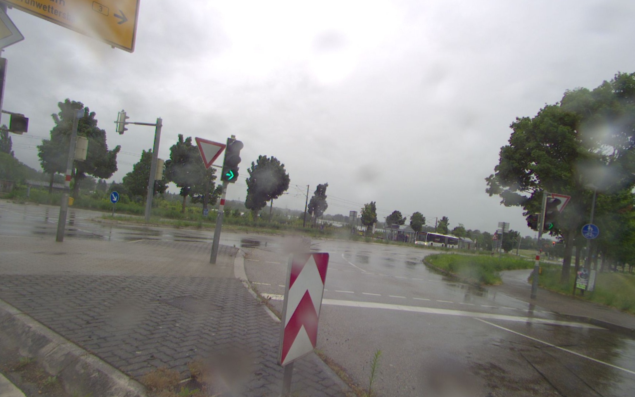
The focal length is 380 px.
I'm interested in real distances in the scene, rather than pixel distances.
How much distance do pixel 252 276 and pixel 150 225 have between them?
506 inches

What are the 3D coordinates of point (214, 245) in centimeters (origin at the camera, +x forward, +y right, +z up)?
(1380, -372, -166)

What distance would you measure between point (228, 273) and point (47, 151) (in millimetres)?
34365

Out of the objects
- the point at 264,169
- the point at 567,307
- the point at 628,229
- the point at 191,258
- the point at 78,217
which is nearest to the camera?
the point at 191,258

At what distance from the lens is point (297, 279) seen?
10.1 meters

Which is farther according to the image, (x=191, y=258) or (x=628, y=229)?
(x=628, y=229)

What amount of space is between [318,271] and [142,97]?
22.3ft

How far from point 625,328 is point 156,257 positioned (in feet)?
39.4

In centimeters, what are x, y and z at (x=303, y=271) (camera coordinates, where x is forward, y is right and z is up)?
(1178, -44, -217)

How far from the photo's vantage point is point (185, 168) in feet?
141

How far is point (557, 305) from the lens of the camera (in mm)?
11955

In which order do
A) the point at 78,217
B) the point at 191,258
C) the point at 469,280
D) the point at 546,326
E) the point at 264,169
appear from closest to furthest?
the point at 546,326
the point at 191,258
the point at 469,280
the point at 78,217
the point at 264,169

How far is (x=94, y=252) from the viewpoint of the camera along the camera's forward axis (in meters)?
9.25

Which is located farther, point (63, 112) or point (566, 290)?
point (63, 112)

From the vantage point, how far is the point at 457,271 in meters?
17.2

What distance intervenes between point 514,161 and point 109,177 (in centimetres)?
3746

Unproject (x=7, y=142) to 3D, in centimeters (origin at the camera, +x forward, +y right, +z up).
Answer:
(726, -571, 98)

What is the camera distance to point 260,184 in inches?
1995

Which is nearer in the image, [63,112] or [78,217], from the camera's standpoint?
[78,217]

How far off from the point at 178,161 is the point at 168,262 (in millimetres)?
36118

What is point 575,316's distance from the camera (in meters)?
10.5

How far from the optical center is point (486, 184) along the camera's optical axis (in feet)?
69.1

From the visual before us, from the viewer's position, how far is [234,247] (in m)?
14.4
